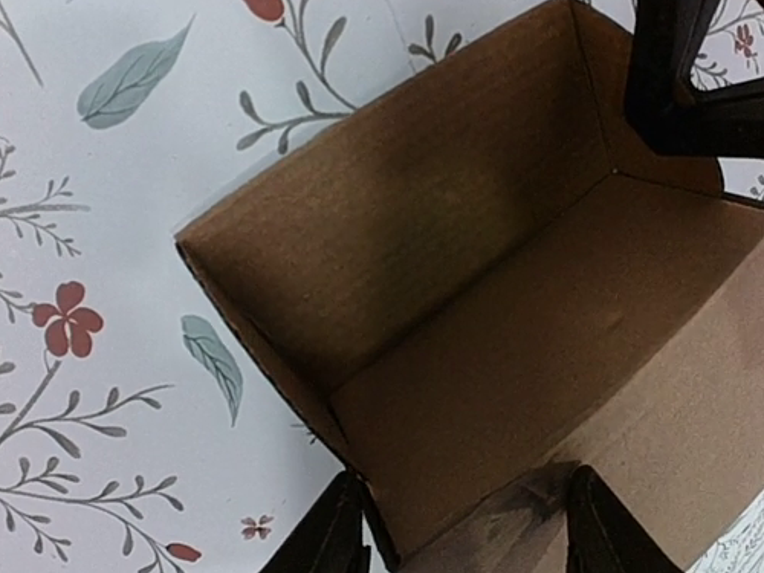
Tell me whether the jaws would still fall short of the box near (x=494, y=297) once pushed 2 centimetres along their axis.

Yes

